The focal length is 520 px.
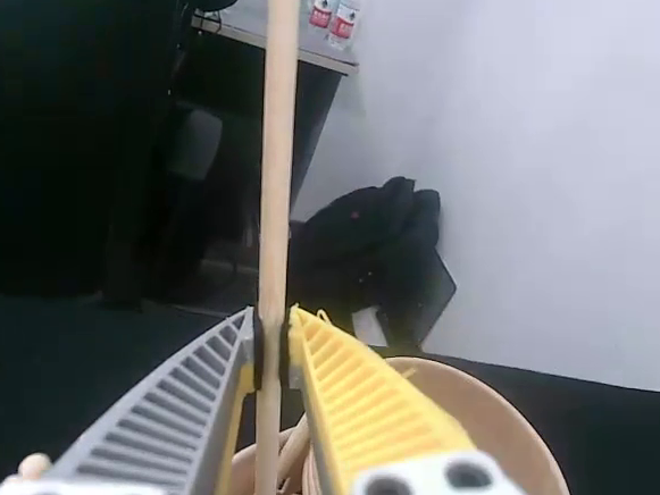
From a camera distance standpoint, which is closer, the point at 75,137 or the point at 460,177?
the point at 75,137

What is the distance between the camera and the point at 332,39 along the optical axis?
4.022 ft

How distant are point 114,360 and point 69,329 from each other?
0.04 metres

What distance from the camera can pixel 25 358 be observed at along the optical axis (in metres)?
0.34

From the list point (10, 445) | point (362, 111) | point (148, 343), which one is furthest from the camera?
point (362, 111)

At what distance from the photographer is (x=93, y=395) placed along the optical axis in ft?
1.10

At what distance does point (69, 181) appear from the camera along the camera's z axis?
25.46 inches

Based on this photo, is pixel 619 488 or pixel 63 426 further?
pixel 619 488

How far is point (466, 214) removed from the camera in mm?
1030

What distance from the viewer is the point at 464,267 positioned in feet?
3.37

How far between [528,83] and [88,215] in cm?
74.5

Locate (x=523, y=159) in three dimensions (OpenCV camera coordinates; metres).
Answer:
(0.336, -0.154, 0.907)

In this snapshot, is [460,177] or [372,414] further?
[460,177]

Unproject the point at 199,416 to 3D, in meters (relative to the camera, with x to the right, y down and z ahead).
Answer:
(-0.023, 0.029, 0.090)

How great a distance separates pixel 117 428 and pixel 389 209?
42.24 inches

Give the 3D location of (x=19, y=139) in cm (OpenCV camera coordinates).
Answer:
(-36.1, -12.6, 59.4)

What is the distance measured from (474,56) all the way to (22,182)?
83.5 centimetres

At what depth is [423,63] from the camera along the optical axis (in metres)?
1.17

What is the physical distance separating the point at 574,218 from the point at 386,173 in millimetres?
550

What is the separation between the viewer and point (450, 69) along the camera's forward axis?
1095 millimetres

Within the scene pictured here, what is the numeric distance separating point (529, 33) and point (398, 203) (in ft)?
1.34

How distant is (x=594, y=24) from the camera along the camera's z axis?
798 mm

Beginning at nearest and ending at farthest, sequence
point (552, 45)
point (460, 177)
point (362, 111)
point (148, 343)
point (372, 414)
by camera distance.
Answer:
1. point (372, 414)
2. point (148, 343)
3. point (552, 45)
4. point (460, 177)
5. point (362, 111)
